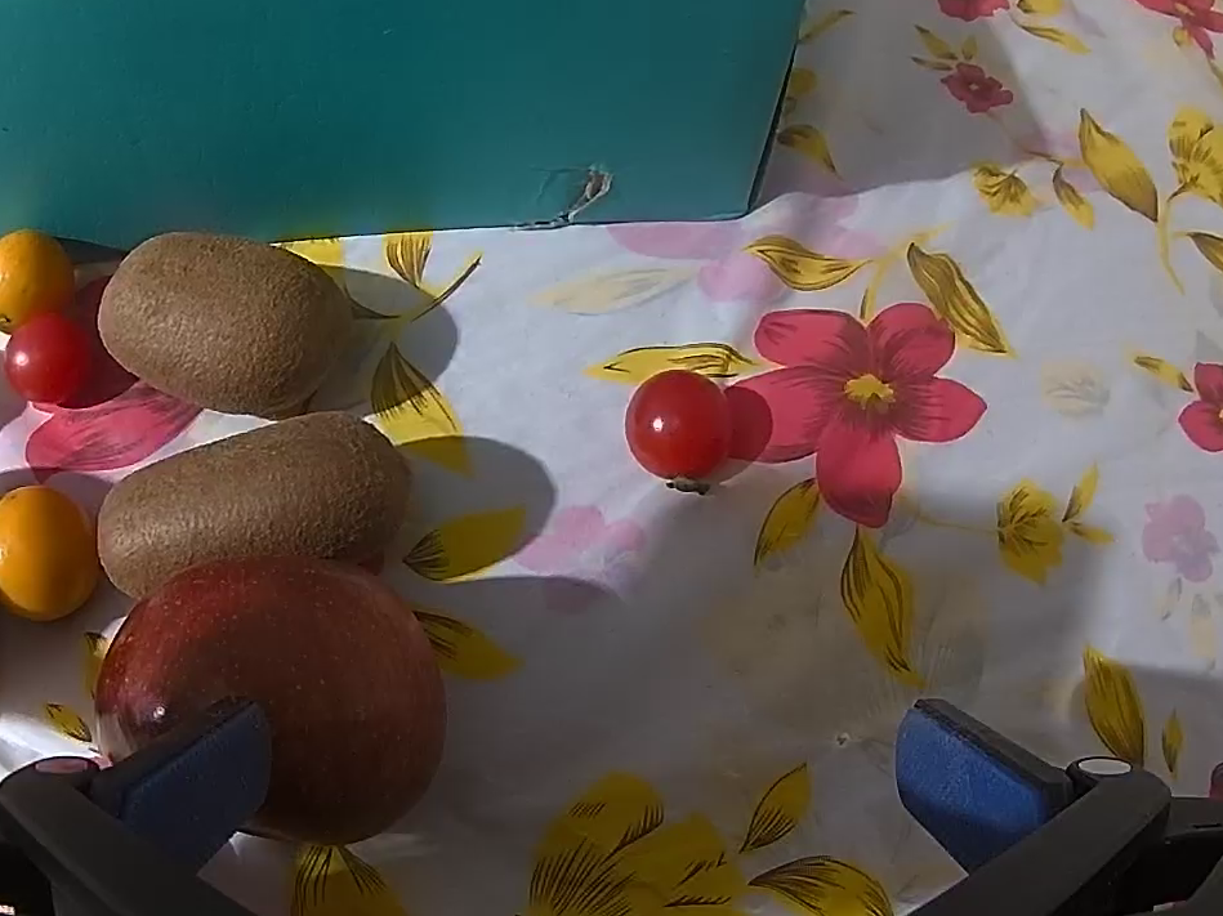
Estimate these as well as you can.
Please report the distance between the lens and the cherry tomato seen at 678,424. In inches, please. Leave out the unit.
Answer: 9.1
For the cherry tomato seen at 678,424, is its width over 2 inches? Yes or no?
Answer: No.
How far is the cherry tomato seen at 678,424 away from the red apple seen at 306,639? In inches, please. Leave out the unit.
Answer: 4.3
